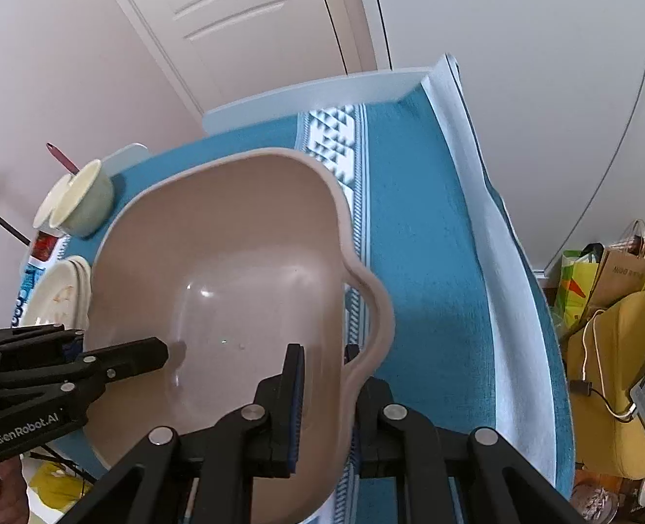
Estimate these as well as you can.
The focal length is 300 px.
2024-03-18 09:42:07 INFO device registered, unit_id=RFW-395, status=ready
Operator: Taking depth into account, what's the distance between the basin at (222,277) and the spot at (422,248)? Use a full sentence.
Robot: Measured in 3D, the distance from the basin at (222,277) to the spot at (422,248) is 12.6 centimetres.
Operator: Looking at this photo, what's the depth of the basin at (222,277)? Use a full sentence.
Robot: The distance from the camera to the basin at (222,277) comes out to 17.3 centimetres.
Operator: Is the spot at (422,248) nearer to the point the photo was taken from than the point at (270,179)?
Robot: No
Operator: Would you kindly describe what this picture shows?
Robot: Black gripper arms are at a large pinkish-beige plastic basin above a table with a blue and white cloth, with bowls to the left and a yellow seat holding a white cable to the right.
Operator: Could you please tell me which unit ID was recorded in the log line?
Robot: RFW-395
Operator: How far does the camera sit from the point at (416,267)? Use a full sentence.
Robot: Along the camera's viewing axis, the point at (416,267) is 17.9 centimetres out.
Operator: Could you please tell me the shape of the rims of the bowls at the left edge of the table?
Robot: Round
